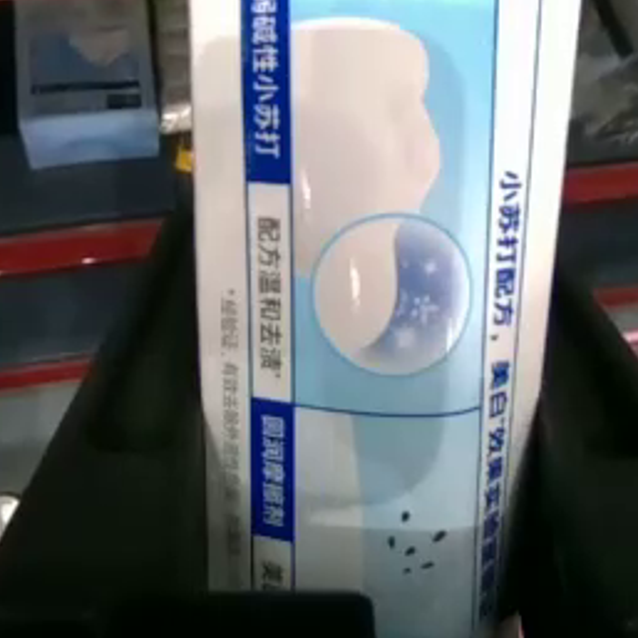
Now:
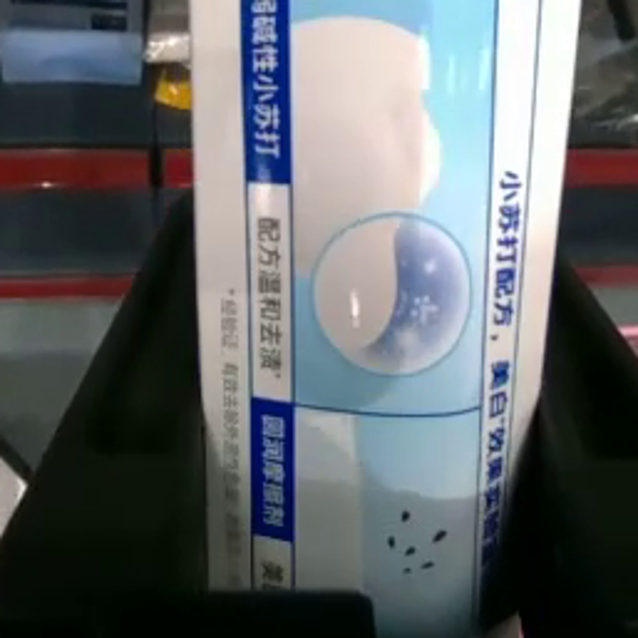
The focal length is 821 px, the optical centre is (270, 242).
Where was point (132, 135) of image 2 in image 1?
[157, 204]
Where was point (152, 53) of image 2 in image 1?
[168, 124]
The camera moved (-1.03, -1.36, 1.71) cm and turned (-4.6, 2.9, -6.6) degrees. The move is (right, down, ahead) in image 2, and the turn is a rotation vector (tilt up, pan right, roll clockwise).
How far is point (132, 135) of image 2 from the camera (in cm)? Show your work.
Same point in image 1: (157, 204)
Lens distortion: small
Corrected for the turn = (157, 204) rotated by (4.6, -2.9, 6.6) degrees = (122, 122)
Shift in y = 122 − 135 = -13 px
Pixels from centre = 122 − 242 = -120 px
Depth = (focal length × move down − pixels from centre × move ahead) / shift = (821 × (-1.36) − (-120) × 1.71) / (-13) = (-1116.56 − (-205.2)) / (-13) = -911.36 / (-13) = 70.1 cm
